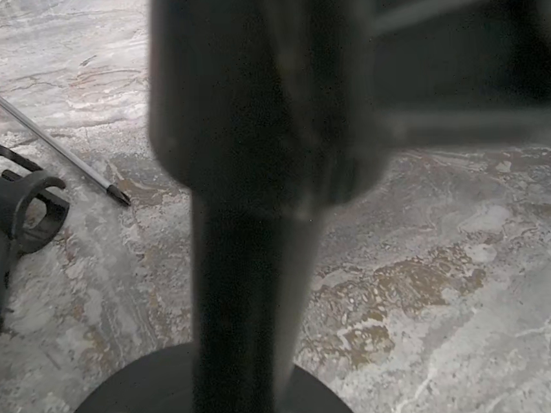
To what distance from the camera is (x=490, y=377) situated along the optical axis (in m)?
0.192

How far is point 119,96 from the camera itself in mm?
306

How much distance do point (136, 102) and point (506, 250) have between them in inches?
9.64

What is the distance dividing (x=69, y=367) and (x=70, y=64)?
0.258 m

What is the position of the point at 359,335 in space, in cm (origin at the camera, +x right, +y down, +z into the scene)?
(3.3, 5.1, 19.4)

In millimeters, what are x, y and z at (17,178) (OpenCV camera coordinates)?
(-124, -12, 189)

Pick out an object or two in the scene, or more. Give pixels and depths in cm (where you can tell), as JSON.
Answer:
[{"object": "black mic clip", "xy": [8, 203], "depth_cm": 16.9}, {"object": "thin black pole", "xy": [244, 338]}]

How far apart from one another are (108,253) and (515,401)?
6.96 inches

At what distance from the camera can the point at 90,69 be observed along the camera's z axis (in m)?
0.331

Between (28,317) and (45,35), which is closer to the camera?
(28,317)

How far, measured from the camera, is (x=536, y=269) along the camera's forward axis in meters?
0.245

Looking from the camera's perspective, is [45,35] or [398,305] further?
[45,35]

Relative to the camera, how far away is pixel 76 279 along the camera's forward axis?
185 mm

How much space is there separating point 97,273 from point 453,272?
171mm

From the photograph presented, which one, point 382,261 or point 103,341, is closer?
point 103,341

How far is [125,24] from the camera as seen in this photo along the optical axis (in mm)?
407

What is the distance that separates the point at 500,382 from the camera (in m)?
0.191

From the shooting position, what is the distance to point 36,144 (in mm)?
250
